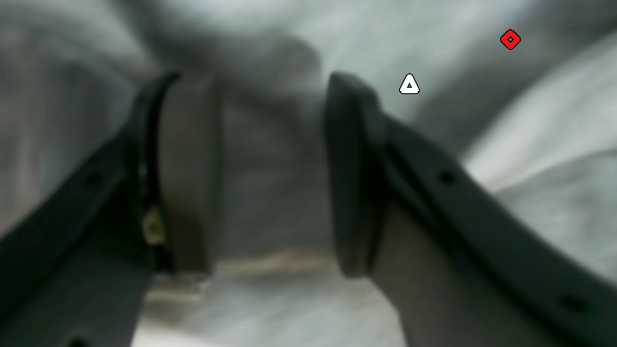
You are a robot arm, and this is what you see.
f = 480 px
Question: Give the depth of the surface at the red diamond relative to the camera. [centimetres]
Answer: 11.3 centimeters

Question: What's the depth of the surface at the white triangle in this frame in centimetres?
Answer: 11.4 centimeters

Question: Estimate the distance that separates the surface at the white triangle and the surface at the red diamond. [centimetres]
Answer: 2.5 centimeters

